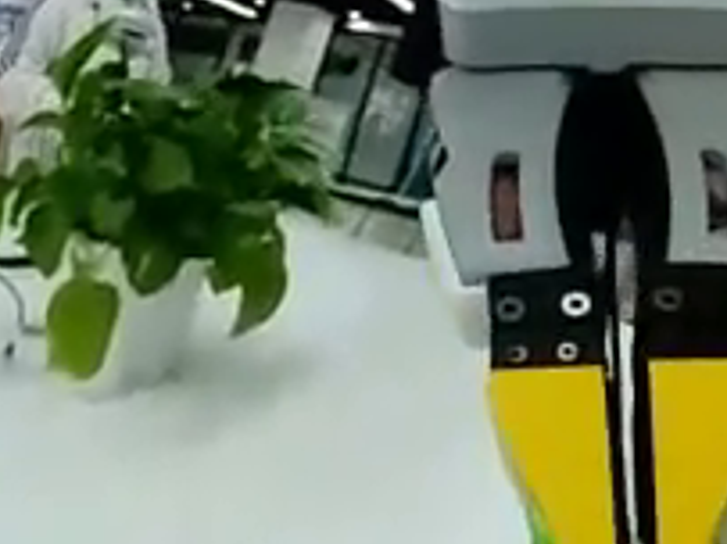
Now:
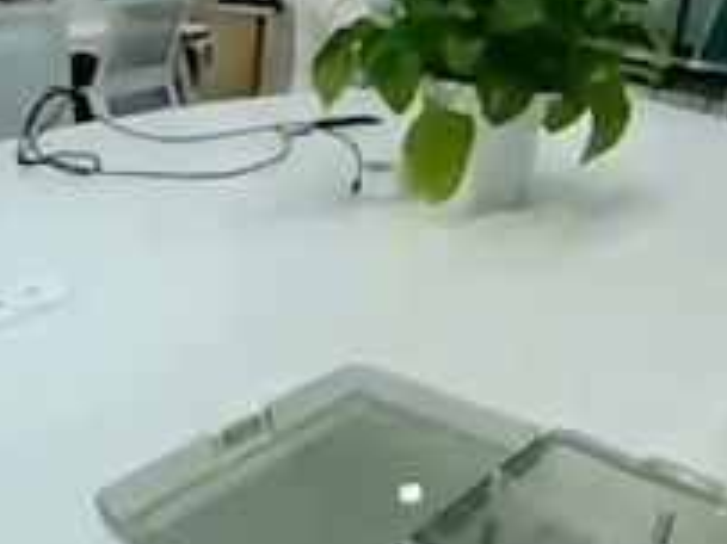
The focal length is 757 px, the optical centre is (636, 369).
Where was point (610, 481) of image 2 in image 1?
out of view
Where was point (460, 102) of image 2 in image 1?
[105, 269]
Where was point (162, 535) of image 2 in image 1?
out of view
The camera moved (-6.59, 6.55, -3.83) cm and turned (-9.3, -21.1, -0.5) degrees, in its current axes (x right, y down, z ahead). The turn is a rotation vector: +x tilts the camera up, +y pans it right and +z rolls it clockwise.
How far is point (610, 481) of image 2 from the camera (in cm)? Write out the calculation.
Match in image 1: out of view, so can't triangulate
Estimated depth ≈ 31.3 cm
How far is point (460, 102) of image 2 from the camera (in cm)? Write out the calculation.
Match in image 1: (105, 269)
Lens distortion: too large to triangulate
Estimated depth ≈ 65.2 cm
